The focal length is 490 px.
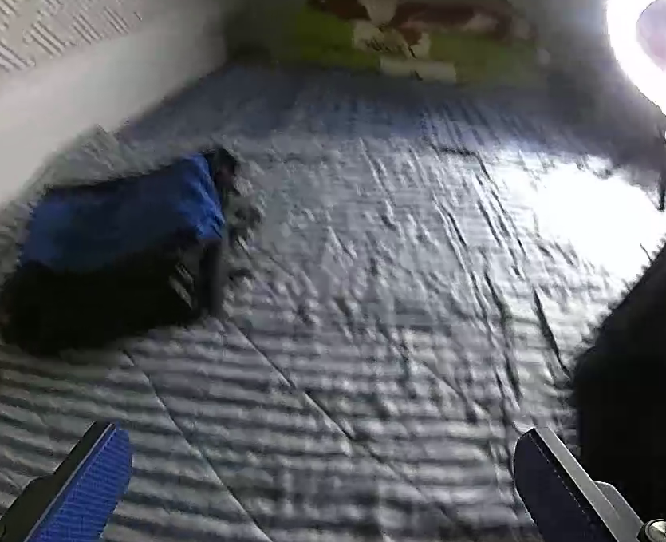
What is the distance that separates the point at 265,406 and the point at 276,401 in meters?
0.01

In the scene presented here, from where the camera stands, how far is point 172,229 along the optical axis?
1.476ft

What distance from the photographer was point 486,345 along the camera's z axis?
47.0 centimetres

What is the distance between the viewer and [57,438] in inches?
13.21

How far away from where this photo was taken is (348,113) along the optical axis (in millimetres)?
1089

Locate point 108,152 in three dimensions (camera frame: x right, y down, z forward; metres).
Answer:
(-0.438, -0.235, 0.872)

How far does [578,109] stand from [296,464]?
1.38 meters

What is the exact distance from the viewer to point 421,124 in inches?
41.22

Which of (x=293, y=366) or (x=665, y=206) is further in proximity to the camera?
(x=665, y=206)

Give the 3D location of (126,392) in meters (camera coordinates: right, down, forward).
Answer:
(-0.182, 0.106, 0.397)

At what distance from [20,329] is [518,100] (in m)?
1.37

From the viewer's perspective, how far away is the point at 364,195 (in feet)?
2.40

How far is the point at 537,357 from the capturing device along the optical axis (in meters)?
0.46

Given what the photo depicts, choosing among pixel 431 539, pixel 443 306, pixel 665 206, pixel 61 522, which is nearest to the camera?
pixel 61 522

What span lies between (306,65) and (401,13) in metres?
0.37

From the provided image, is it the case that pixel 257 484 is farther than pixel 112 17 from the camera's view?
No

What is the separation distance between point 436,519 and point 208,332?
28.2cm

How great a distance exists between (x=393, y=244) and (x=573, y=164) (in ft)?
1.70

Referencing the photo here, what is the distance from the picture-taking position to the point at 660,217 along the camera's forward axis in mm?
724

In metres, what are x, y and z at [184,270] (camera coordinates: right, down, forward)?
(-0.138, -0.001, 0.443)

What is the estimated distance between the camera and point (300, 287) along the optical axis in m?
0.54

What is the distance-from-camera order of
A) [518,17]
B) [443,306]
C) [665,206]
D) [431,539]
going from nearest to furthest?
[431,539], [443,306], [665,206], [518,17]

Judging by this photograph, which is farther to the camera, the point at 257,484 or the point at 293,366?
the point at 293,366
